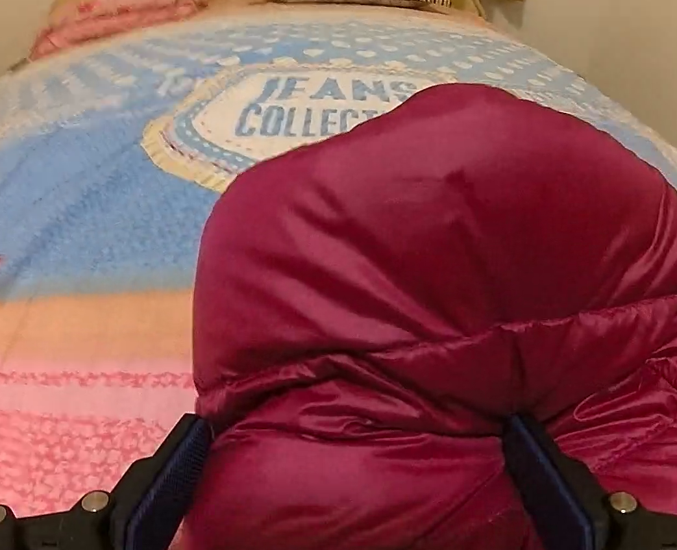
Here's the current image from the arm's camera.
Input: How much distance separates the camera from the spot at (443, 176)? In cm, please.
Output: About 9.9 cm.
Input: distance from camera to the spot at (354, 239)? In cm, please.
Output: About 10.4 cm.
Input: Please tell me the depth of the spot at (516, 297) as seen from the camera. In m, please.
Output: About 0.101 m.
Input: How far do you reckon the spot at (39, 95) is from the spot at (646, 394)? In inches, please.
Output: About 32.4 in.
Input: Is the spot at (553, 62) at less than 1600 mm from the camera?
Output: Yes.
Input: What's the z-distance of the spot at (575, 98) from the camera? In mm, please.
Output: About 513 mm.
